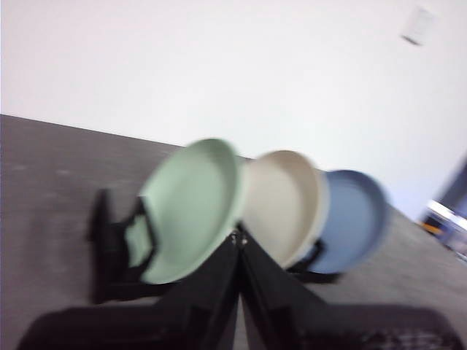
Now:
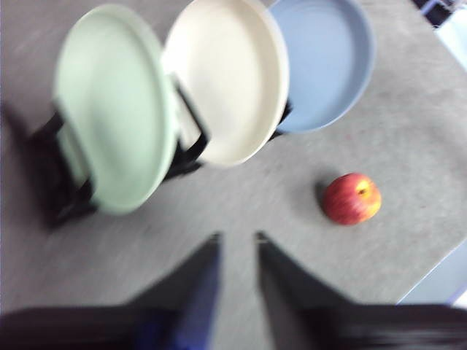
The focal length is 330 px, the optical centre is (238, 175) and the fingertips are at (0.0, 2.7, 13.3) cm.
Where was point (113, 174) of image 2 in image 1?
[167, 259]
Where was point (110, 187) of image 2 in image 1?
[161, 269]
